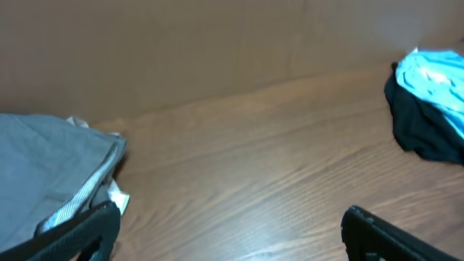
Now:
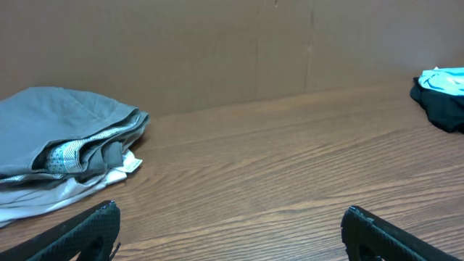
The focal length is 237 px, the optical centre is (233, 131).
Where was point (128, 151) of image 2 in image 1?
[112, 183]
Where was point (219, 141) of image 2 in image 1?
[201, 160]
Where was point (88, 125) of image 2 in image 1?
[65, 172]
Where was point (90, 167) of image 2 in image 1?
hidden
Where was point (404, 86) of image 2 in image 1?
[381, 74]
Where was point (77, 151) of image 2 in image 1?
hidden
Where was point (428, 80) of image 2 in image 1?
[404, 74]
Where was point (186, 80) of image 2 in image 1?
[161, 82]
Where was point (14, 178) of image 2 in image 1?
out of view
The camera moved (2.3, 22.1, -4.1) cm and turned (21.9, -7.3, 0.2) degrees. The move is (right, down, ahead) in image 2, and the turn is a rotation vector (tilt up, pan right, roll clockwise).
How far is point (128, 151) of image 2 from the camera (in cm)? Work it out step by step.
Match in image 1: (112, 183)
Lens distortion: small
Without the rotation = (112, 183) rotated by (-21.9, 7.3, -0.2) degrees = (131, 286)
Disparity in y = 286 - 151 = 135 px
Pixels from centre = 286 - 131 = 155 px
Depth = (focal length * move down - pixels from centre * move ahead) / disparity = (237 * 22.1 - 155 * (-4.1)) / 135 = (5237.7 - (-635.5)) / 135 = 5873.2 / 135 = 43.5 cm
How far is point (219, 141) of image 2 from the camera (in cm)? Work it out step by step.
Match in image 1: (201, 160)
Lens distortion: small
Without the rotation = (201, 160) rotated by (-21.9, 7.3, -0.2) degrees = (230, 261)
Disparity in y = 261 - 141 = 120 px
Pixels from centre = 261 - 131 = 130 px
Depth = (focal length * move down - pixels from centre * move ahead) / disparity = (237 * 22.1 - 130 * (-4.1)) / 120 = (5237.7 - (-533)) / 120 = 5770.7 / 120 = 48.1 cm
